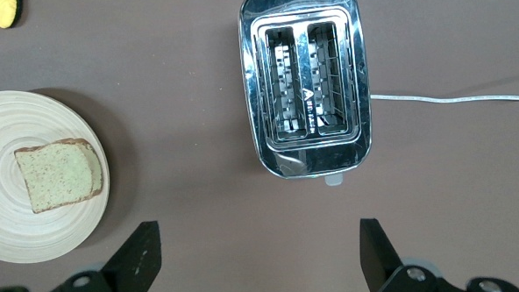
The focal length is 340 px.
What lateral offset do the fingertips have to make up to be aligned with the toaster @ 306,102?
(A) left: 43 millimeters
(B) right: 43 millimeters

B

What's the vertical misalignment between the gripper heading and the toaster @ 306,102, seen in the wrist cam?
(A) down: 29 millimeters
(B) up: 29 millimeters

B

